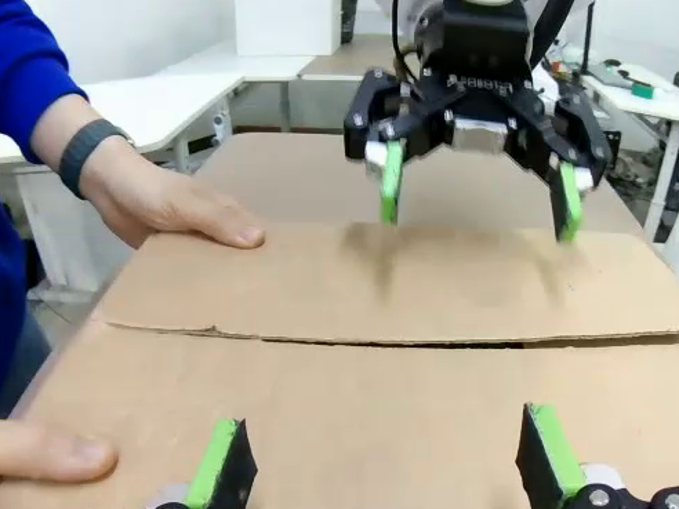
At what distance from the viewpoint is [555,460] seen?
0.104m

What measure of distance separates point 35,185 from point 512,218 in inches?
67.78

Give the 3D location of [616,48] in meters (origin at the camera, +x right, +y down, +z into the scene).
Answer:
(1.709, -1.292, 2.598)

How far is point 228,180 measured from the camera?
65.0cm

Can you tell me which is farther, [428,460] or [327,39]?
[327,39]

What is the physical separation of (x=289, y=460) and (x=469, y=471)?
2.70 inches

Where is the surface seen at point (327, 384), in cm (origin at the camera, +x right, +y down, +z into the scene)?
(-0.5, 5.7, 21.4)

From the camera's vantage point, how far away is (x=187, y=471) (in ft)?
0.565

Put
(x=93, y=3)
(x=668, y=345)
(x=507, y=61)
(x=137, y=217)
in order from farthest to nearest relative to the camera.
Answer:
(x=93, y=3), (x=137, y=217), (x=507, y=61), (x=668, y=345)

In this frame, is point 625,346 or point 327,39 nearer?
point 625,346

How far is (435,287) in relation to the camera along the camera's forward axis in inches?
10.73

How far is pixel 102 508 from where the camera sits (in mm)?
154

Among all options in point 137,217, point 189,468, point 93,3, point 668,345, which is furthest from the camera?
point 93,3

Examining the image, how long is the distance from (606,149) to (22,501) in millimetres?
331

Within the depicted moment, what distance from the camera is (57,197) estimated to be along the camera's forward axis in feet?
5.355

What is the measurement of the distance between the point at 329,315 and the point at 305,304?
0.015 m

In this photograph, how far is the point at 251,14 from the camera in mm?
1818

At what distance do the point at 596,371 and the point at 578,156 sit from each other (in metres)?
0.118

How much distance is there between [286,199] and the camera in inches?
23.50

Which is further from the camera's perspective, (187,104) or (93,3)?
(93,3)

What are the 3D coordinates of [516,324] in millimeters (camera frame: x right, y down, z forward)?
(90, 35, 242)

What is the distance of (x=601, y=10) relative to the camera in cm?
249.4

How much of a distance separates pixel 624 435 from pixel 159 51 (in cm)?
244.6
